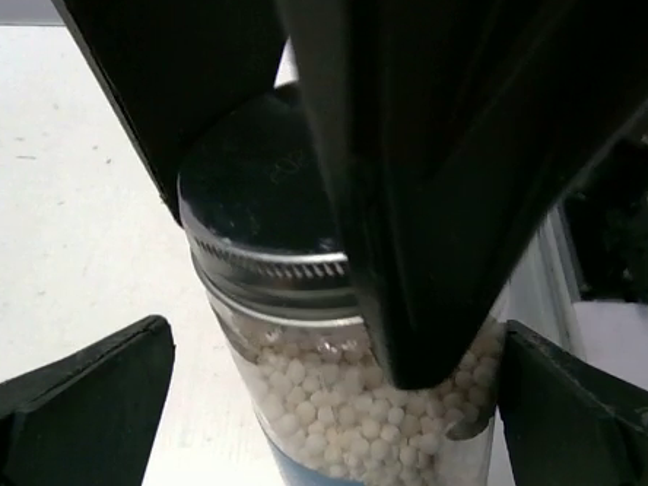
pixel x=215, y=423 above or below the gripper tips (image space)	below
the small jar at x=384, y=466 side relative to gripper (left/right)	right
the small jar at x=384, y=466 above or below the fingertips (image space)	below
